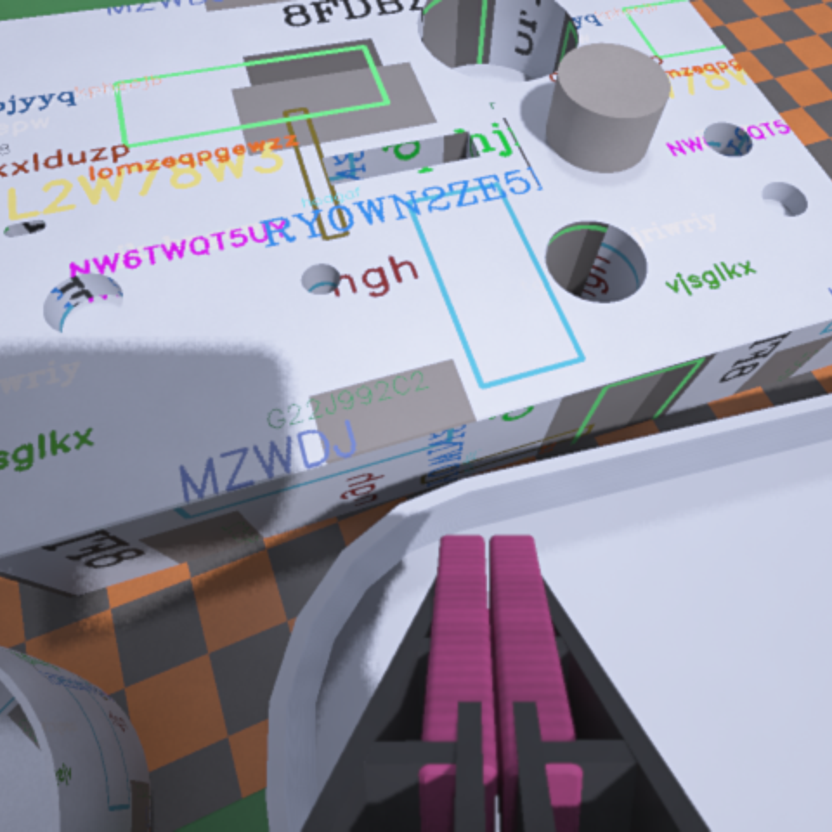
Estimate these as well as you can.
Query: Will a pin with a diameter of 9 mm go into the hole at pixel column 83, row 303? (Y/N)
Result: Y
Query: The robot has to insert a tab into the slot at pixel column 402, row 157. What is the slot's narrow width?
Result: around 10 mm
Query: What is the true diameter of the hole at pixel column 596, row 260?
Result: around 26 mm
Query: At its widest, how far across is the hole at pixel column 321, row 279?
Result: around 9 mm
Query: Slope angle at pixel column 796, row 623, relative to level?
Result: around 0 deg
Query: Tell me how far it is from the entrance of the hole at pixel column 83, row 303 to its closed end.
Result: around 8 mm
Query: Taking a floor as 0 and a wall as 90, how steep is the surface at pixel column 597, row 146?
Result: around 90 deg
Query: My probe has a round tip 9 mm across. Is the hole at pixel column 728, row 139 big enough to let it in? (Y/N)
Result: Y
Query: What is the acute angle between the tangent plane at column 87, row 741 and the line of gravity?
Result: around 4 deg
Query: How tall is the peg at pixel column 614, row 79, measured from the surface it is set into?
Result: around 17 mm
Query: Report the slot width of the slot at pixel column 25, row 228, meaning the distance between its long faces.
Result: around 4 mm
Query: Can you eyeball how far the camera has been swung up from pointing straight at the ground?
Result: around 26 deg
